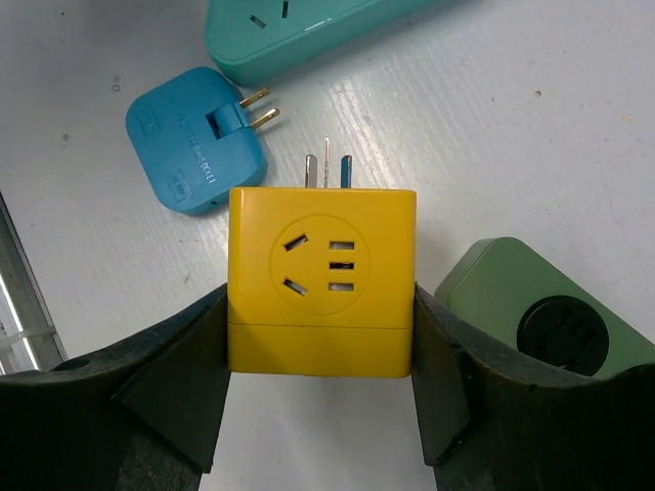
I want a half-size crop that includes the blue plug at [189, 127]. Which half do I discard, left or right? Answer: Right.
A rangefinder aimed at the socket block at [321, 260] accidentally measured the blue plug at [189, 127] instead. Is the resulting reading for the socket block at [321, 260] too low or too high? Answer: Too high.
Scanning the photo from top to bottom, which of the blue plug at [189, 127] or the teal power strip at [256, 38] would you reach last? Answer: The blue plug.
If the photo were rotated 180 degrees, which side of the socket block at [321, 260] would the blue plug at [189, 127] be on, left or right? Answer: Right.
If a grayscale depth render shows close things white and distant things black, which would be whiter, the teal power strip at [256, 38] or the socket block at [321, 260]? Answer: The socket block.
